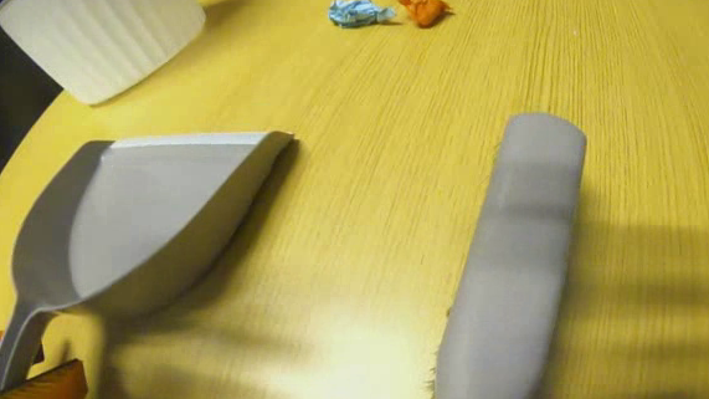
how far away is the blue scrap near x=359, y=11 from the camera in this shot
~31.3 centimetres
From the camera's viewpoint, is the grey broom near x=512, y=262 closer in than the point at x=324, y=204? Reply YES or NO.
YES
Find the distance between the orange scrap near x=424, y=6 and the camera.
~29.5 centimetres
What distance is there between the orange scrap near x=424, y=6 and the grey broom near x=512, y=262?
~27.0 centimetres
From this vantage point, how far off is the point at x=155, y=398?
~18.4 centimetres
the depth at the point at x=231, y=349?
~18.8 centimetres
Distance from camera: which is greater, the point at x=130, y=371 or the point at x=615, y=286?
the point at x=130, y=371
